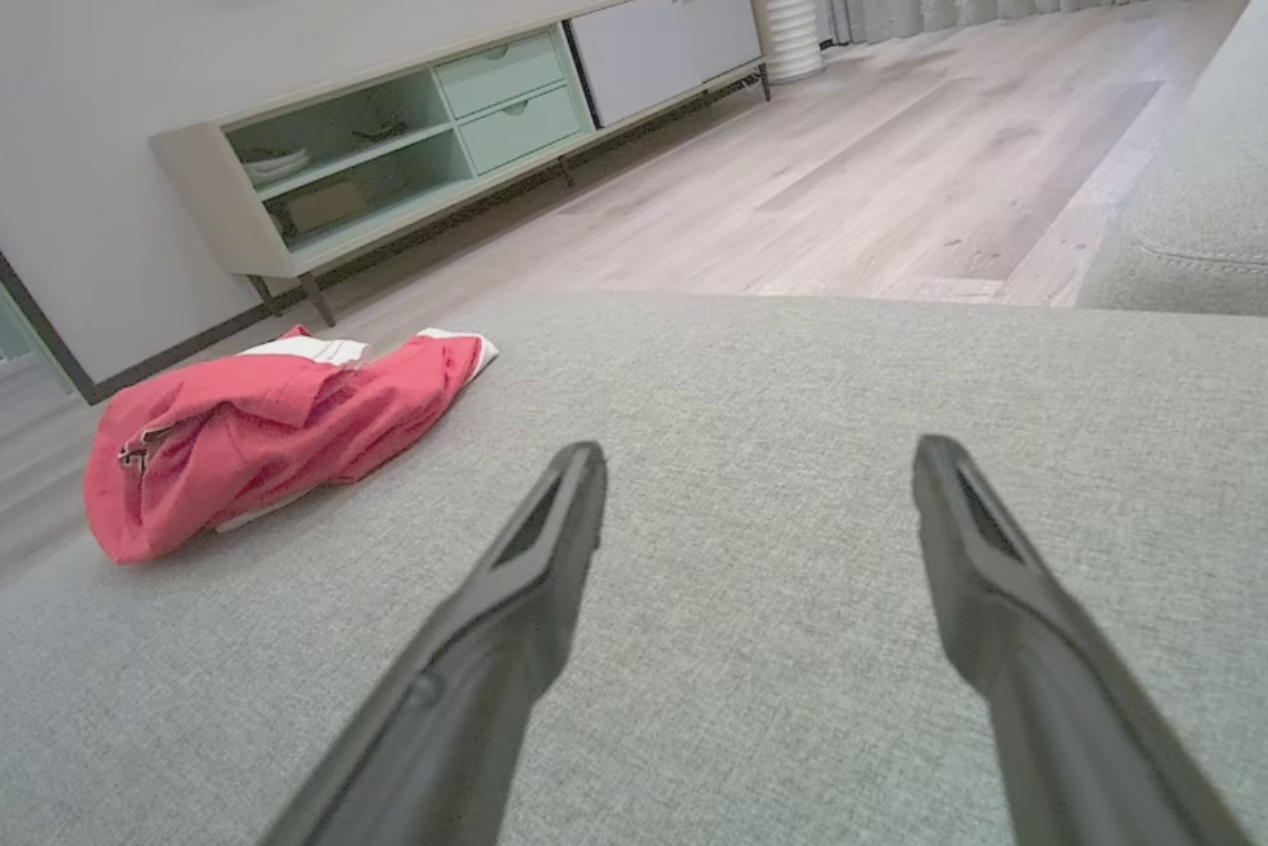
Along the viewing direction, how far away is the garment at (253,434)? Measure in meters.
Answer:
0.315 meters.
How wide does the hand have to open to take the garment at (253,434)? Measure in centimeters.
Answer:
7.0 centimeters.
